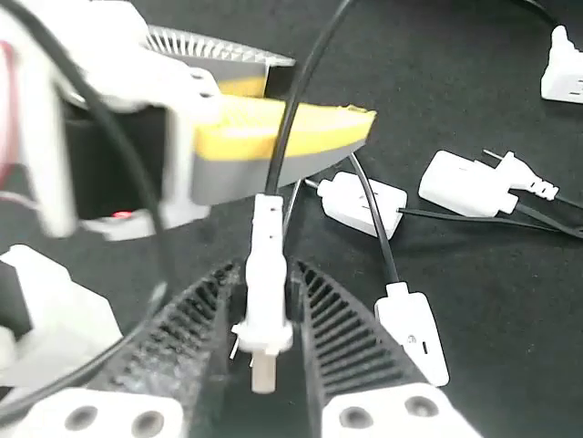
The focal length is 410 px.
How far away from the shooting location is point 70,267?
11.45 inches

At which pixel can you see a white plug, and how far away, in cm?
(261, 315), 11.6 cm

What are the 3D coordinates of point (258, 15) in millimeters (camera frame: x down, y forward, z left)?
(-185, 389, 26)

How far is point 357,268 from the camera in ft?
0.874

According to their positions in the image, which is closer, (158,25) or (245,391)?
(245,391)

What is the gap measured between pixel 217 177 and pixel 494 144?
0.248 m

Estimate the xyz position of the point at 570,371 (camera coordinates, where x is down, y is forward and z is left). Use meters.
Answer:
(0.087, 0.227, -0.157)

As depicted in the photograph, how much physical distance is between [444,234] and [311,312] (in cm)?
19.2

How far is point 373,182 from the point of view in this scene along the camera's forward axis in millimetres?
271

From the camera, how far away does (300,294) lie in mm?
117

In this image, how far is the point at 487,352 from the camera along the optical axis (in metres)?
0.236

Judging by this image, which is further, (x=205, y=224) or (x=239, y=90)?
(x=205, y=224)

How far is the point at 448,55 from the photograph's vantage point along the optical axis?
1.116 feet

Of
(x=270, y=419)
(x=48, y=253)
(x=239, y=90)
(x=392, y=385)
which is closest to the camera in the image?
(x=392, y=385)

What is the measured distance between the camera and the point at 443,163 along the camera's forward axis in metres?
0.271

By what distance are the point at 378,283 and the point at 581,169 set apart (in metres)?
0.161

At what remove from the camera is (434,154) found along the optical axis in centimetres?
29.8

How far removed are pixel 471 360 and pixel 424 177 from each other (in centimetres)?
11.4
